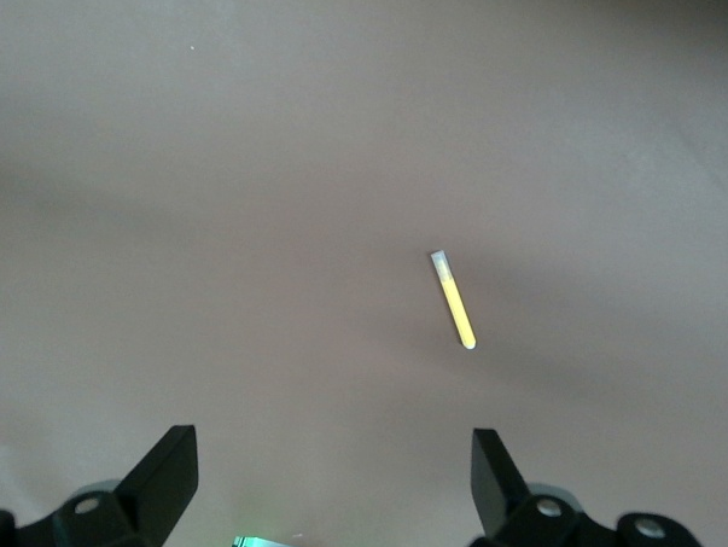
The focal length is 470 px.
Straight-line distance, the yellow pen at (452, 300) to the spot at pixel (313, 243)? 7 inches
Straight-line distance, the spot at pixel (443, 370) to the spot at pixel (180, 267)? 14 inches
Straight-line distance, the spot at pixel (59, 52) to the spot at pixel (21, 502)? 24 inches
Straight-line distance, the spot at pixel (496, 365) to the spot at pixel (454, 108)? 13 inches
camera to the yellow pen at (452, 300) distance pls 22 inches
